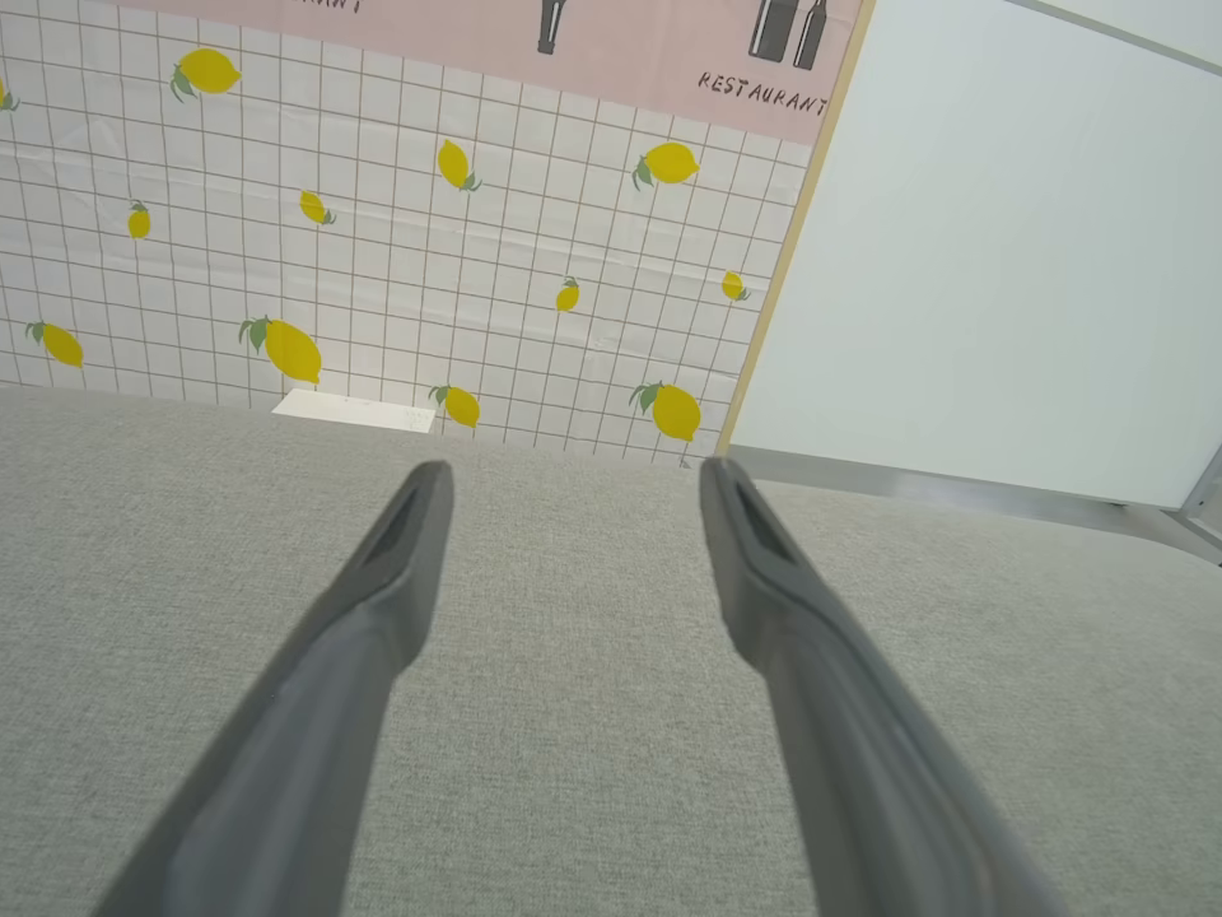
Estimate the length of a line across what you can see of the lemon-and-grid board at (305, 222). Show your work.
True size ≈ 47.3 cm
Edges: (286, 391), (327, 44)
Size in pixels = √((327 - 286)² + (391 - 44)²) = 349 px
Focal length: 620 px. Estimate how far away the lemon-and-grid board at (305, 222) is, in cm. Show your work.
Distance from the camera = focal length × true size / size in pixels = 620 × 47.3 / 349 = 84.0 cm
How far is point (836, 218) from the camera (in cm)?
96.5
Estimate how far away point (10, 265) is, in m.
0.849
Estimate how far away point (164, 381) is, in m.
0.930
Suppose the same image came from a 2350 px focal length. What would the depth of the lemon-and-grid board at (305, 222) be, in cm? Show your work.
Distance from the camera = focal length × true size / size in pixels = 2350 × 47.3 / 349 = 318.5 cm
